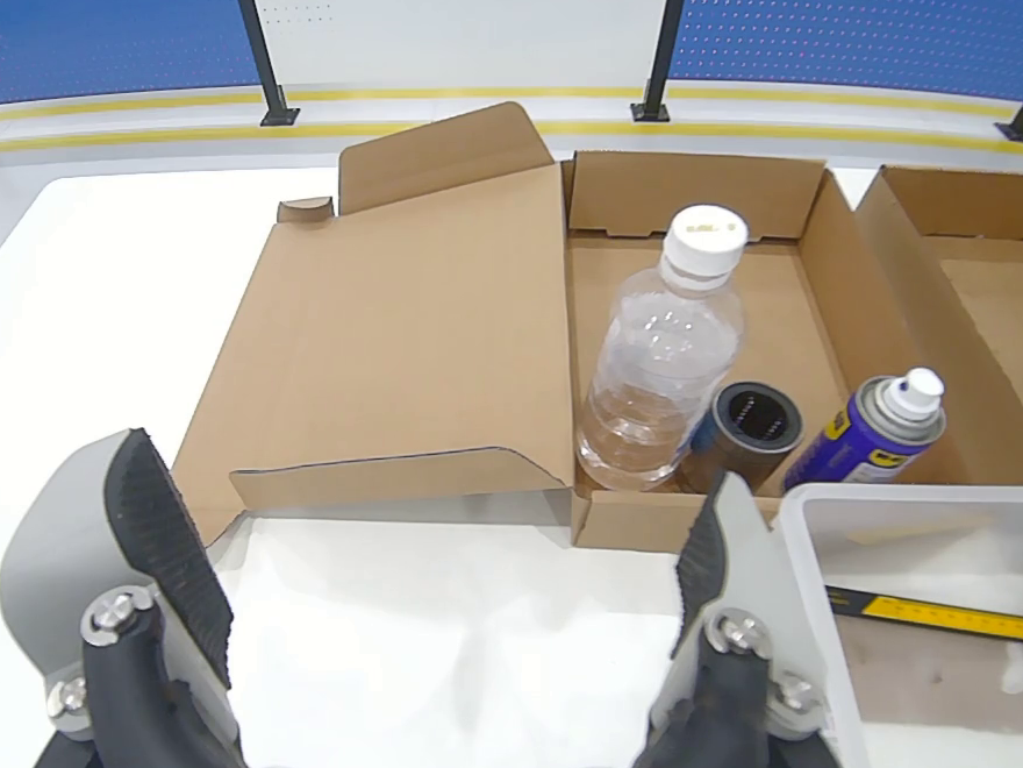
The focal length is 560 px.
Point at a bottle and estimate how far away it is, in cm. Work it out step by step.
Pixel: (672, 345)
Endpoints: (608, 330), (729, 367)
Span in the image = sqrt((729 - 608)^2 + (367 - 330)^2) = 127 px
Physical span ≈ 6.0 cm
Depth = focal length * physical span / span in the image = 560 * 6.0 / 127 = 26.5 cm
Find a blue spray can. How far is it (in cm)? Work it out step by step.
Pixel: (889, 421)
Endpoints: (840, 411), (900, 471)
Span in the image = sqrt((900 - 840)^2 + (471 - 411)^2) = 85 px
Physical span ≈ 4.3 cm
Depth = focal length * physical span / span in the image = 560 * 4.3 / 85 = 28.3 cm
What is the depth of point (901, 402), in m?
0.27
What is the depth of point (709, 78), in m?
2.02
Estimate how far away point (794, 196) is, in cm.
45.0
